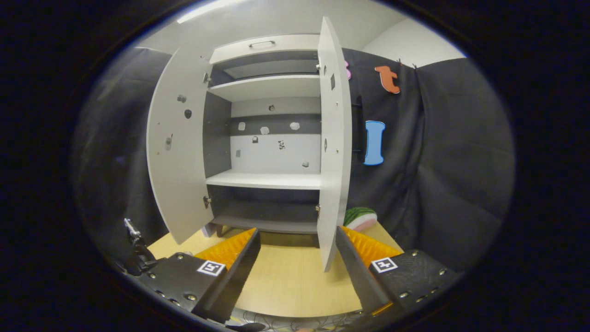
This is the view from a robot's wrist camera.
<question>Compute the depth of the surface at <361, 131> in camera coordinates. Answer in centimeters. Just the number.</question>
<answer>77.8</answer>
<question>Compute the depth of the surface at <233, 172> in camera coordinates. Answer in centimeters. Just the number.</question>
<answer>68.0</answer>
<question>Compute the depth of the surface at <255, 66> in camera coordinates. Answer in centimeters. Just the number.</question>
<answer>51.9</answer>
